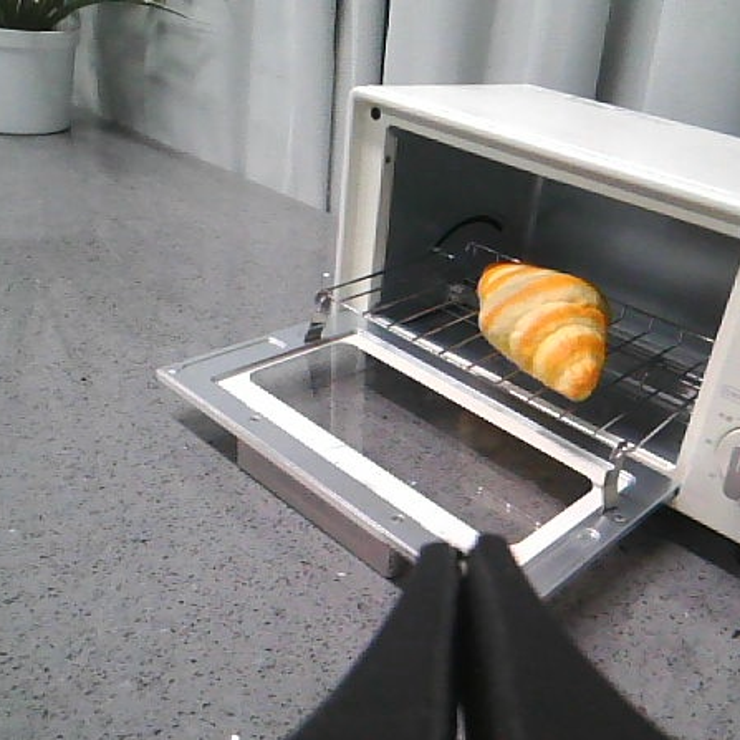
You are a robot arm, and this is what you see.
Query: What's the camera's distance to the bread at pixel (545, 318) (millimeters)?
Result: 484mm.
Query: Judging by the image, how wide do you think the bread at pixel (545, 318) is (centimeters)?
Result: That'd be about 6.7cm.
